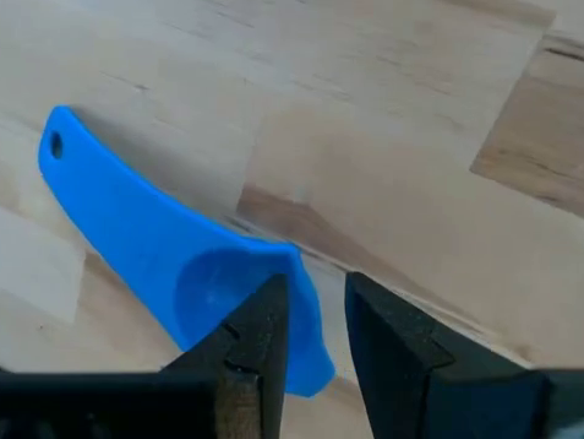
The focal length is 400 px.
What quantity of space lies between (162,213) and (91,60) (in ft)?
0.205

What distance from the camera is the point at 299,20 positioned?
0.118 meters

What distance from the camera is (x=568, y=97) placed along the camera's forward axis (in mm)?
108

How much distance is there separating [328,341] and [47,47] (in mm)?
149

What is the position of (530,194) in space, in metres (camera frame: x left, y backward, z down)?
(-0.070, -0.117, -0.007)

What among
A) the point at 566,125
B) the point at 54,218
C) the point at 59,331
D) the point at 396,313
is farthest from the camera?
the point at 59,331

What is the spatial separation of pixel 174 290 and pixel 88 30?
94mm

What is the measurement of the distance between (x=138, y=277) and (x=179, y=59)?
75 millimetres

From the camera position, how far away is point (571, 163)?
0.112m

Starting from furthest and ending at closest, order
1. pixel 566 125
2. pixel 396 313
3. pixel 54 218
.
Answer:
pixel 54 218 → pixel 566 125 → pixel 396 313

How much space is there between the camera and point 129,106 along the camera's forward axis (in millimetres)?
140

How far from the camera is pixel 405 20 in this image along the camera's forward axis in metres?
0.111

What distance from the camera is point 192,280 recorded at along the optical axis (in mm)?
129

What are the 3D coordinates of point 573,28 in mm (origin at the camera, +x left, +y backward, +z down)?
(-72, -103, -49)

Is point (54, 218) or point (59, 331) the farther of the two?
point (59, 331)

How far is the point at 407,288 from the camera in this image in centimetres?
13.6

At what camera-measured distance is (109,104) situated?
142 mm

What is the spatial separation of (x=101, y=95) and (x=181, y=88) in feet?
0.108

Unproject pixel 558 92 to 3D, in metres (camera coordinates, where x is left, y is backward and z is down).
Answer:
(-0.072, -0.108, -0.034)

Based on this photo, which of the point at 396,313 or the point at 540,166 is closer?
the point at 396,313

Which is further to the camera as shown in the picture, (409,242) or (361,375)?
(409,242)

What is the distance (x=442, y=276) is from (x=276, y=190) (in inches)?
2.45

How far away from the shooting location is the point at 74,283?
0.175 meters
